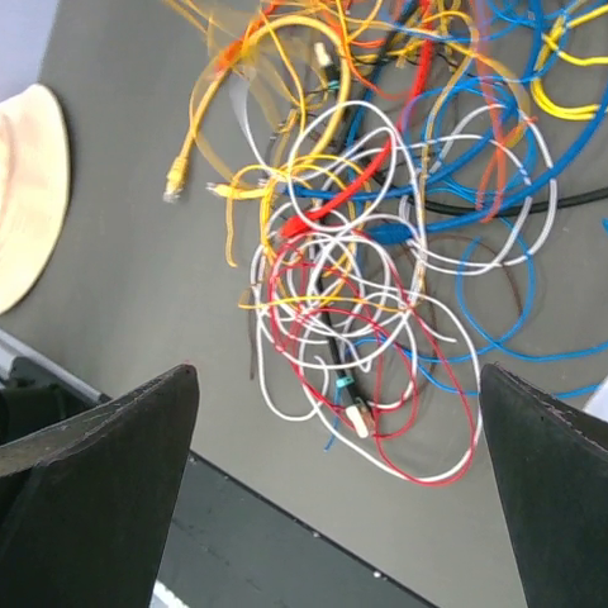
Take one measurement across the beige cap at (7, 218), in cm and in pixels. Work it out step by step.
Real size ≈ 25.4 cm
Edges: (7, 99), (7, 309)
Size in the image = 309 − 99 = 210 px
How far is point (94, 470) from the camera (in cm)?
8.6
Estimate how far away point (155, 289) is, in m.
0.476
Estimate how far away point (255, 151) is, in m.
0.431
